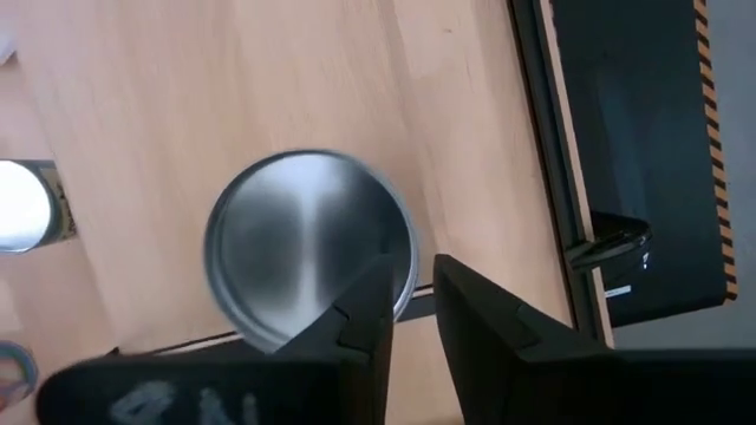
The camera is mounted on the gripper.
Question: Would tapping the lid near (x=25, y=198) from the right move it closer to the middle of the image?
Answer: no

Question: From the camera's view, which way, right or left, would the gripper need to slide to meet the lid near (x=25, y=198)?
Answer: left

